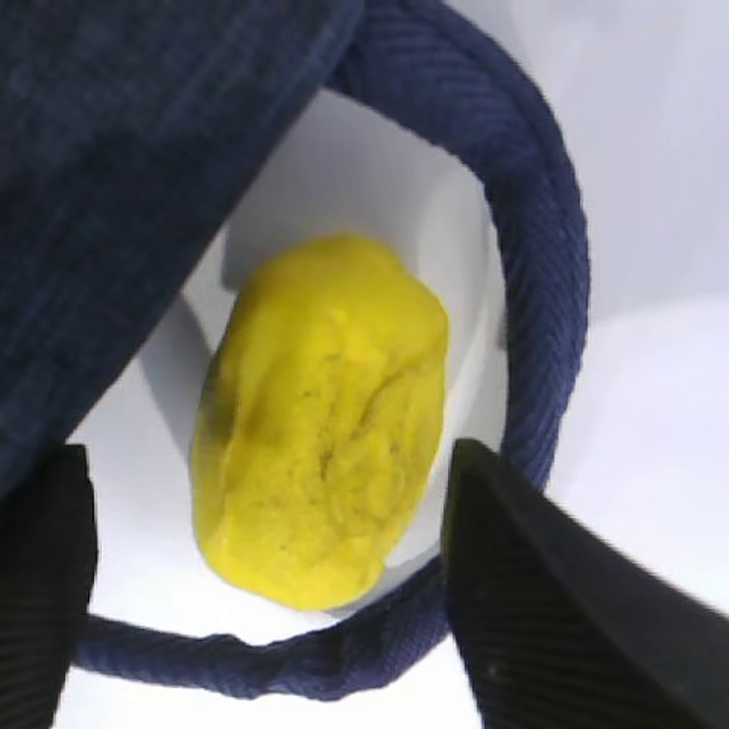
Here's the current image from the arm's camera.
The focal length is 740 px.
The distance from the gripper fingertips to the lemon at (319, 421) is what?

0.6 inches.

